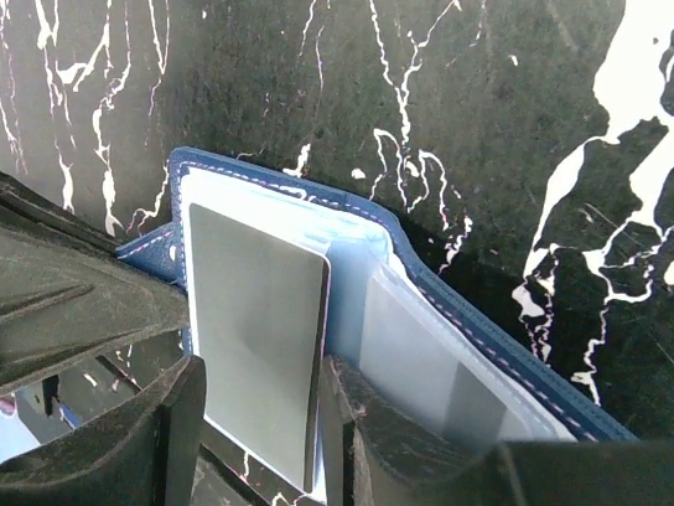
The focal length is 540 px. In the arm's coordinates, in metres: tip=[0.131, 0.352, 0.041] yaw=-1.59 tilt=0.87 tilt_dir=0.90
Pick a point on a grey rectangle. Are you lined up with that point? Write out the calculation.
Grey rectangle: at (258, 284)
Going straight down, the gripper lands at: (282, 354)
Gap right in the image ≈ -0.007 m
Gap up in the image ≈ 0.020 m
Image right, in the arm's axes = (cos(yaw), sin(yaw)) = (cos(-1.59), sin(-1.59)) = (-0.019, -1.000)
Image up, in the arm's axes = (-sin(yaw), cos(yaw)) = (1.000, -0.019)
Move = gap right × image right + gap up × image up = -0.007 × (-0.019, -1.000) + 0.020 × (1.000, -0.019) = (0.020, 0.007) m
Goal = tip + move = (0.131, 0.352) + (0.020, 0.007) = (0.151, 0.359) m
Length of the move = √(0.020² + 0.007²) = 0.021 m
Lined up (within 0.02 m)? 0.021 ≥ 0.02, so no
